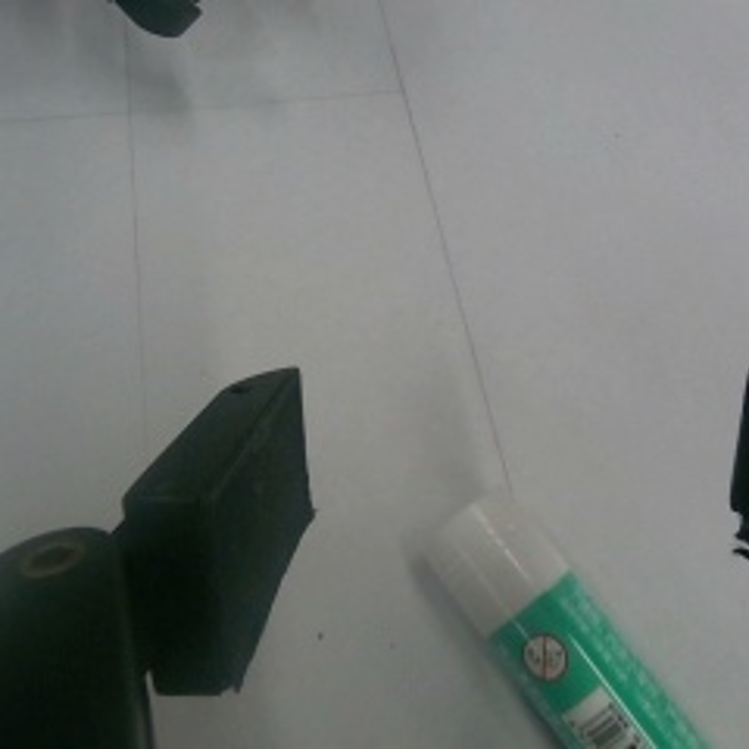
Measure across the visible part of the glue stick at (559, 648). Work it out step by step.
Physical span ≈ 2.4 cm
Edges: (516, 682), (605, 613)
Span in pixels = √((605 - 516)² + (682 - 613)²) = 113 px
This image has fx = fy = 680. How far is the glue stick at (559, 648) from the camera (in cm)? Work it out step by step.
Distance = focal length · physical span / span in pixels = 680 · 2.4 / 113 = 14.4 cm
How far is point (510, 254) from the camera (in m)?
0.215
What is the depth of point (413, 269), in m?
0.208
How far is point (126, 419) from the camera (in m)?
0.176
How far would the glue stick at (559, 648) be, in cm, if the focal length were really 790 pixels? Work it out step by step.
Distance = focal length · physical span / span in pixels = 790 · 2.4 / 113 = 16.8 cm
